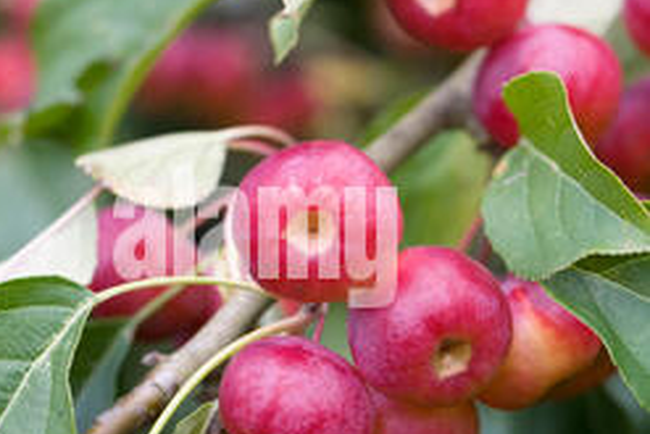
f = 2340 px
I'm about to grab the red crab apple at (317, 222). How wide is it? Use millimetres. No need to be exact.
~31 mm
